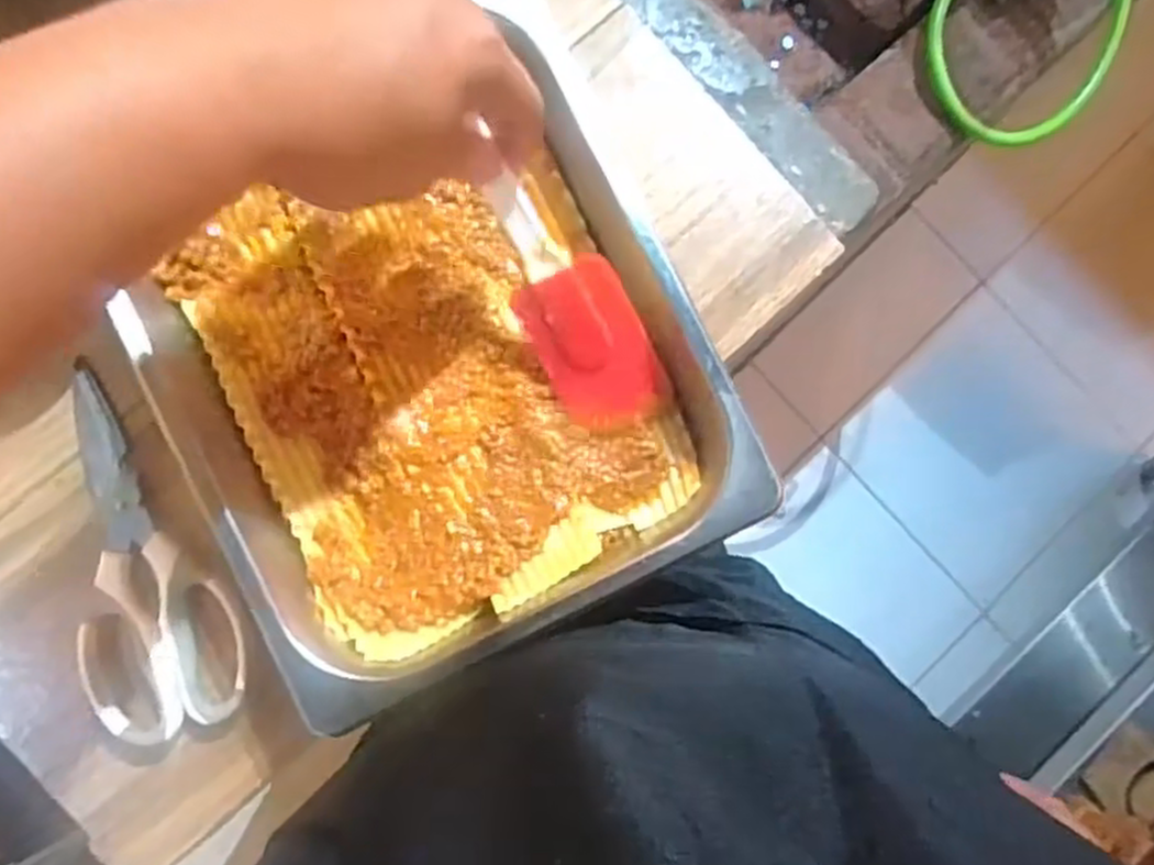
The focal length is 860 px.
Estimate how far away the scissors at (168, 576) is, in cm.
46.4
